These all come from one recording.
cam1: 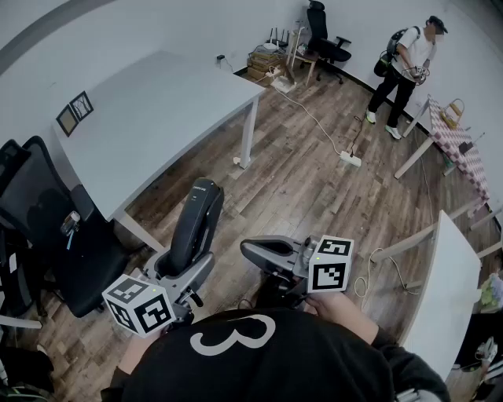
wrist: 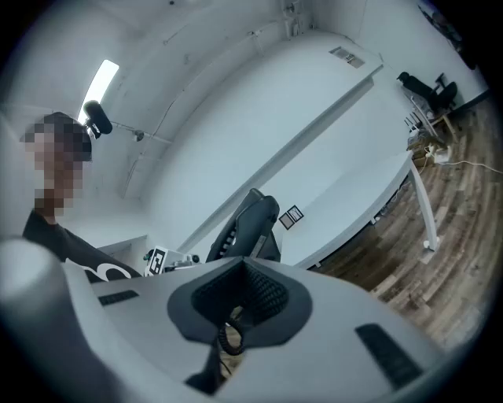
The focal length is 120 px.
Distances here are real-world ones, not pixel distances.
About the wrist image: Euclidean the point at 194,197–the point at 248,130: 1.13 meters
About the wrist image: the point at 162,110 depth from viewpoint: 1.23 meters
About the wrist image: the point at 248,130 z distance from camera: 1.30 meters
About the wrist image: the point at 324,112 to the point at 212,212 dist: 1.83 meters
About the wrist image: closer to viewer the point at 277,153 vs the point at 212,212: the point at 277,153
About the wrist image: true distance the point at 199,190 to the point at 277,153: 1.12 meters
